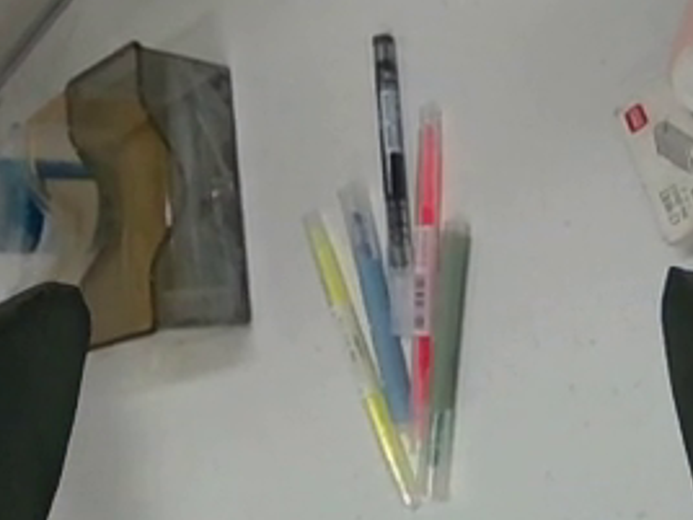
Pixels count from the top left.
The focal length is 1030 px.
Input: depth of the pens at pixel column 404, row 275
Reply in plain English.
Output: About 18.5 in from the camera.
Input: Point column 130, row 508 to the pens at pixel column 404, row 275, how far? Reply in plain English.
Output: roughly 12.3 in
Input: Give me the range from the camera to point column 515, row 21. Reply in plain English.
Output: I'd say 16.5 in.
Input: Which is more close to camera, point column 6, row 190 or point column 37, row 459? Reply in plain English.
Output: point column 37, row 459
